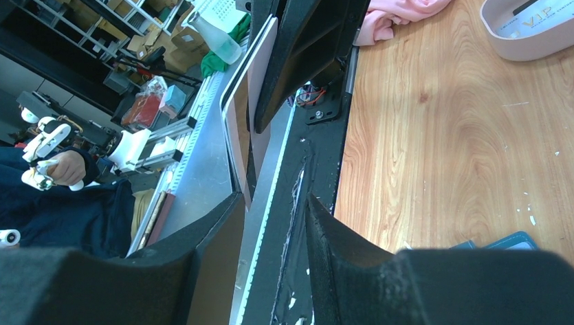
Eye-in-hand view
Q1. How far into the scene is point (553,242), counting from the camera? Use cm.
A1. The depth is 25.1cm.

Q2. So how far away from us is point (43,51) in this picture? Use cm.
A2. About 355.1cm from the camera.

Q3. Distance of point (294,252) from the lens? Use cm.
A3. I'd estimate 41.5cm.

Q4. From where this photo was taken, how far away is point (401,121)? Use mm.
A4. Its depth is about 408mm.

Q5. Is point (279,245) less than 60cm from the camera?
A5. yes

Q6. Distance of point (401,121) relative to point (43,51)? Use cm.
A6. ~463.0cm

